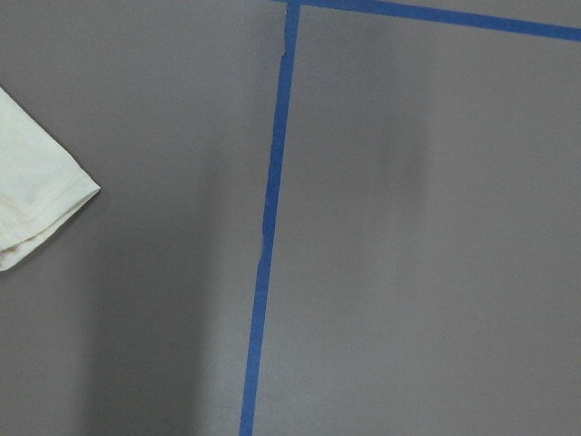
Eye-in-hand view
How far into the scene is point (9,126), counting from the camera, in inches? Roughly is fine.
12 inches

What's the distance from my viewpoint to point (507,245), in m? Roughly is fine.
0.33 metres

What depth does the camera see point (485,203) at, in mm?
328 millimetres

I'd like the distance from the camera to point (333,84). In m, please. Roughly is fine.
0.32 metres

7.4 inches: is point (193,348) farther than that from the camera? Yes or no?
Yes

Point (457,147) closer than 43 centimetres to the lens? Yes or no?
Yes

